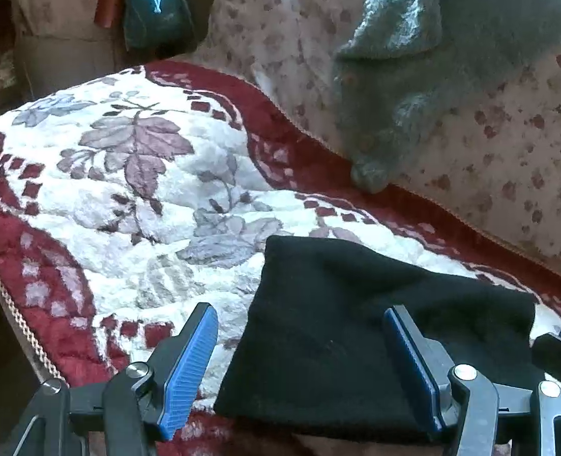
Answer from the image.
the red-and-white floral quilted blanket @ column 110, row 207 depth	31 cm.
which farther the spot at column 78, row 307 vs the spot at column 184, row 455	The spot at column 78, row 307.
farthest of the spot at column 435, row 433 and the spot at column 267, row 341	The spot at column 267, row 341.
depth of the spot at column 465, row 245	40 cm.
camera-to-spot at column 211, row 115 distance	44 cm.
